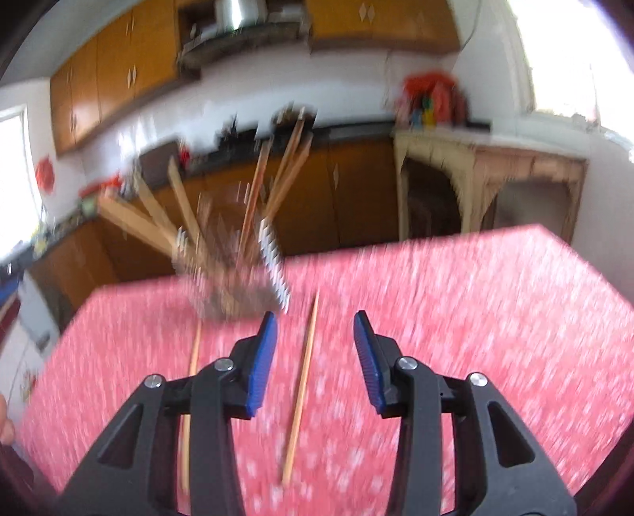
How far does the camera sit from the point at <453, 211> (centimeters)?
It's about 98.4 centimeters away.

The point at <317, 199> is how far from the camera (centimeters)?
That's 139.1 centimeters.

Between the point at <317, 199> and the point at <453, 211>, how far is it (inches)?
Roughly 29.9 inches.

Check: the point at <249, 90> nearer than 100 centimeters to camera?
no

